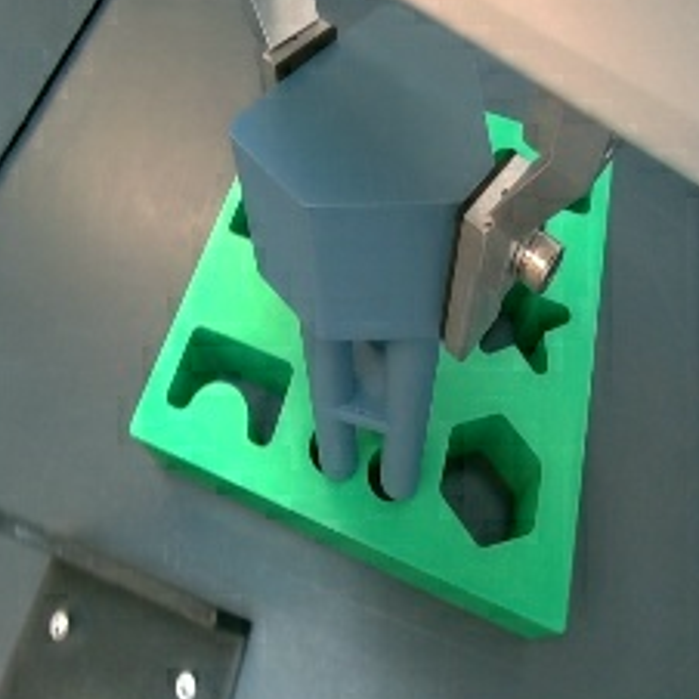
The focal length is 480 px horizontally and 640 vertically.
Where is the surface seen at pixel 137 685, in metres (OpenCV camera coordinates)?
(-0.110, 0.131, 0.251)

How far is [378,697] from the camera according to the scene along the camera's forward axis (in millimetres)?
252

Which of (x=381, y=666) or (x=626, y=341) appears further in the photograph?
(x=626, y=341)

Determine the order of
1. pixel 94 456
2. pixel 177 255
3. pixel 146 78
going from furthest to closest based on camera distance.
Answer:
pixel 146 78
pixel 177 255
pixel 94 456

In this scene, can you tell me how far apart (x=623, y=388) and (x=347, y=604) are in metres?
0.202

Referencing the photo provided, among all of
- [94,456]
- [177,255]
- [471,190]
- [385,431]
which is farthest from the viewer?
[177,255]

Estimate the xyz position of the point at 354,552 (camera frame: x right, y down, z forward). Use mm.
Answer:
(3, 81, 257)

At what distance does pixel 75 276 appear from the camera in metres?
0.342

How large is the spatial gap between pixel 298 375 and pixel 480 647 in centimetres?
14.8

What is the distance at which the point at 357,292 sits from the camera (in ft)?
0.453

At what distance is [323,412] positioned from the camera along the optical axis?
19.9 cm

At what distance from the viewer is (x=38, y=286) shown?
340 millimetres

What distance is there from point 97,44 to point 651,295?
473 millimetres

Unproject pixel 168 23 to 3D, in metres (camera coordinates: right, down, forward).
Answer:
(-0.162, -0.219, 0.430)

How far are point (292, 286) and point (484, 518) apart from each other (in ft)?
0.614

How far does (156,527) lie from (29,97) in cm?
29.8

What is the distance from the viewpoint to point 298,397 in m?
0.256

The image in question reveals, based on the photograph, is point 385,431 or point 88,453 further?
point 88,453

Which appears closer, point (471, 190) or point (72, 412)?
point (471, 190)

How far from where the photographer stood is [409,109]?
13.6 centimetres

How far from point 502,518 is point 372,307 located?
18.2cm

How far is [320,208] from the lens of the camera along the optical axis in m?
0.121

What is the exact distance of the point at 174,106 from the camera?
0.395 metres
